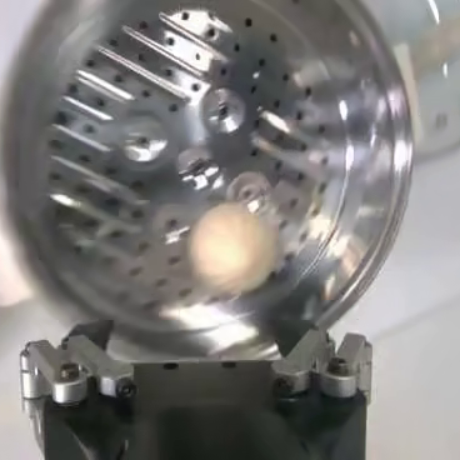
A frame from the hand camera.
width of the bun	7.6 cm
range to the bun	33.6 cm
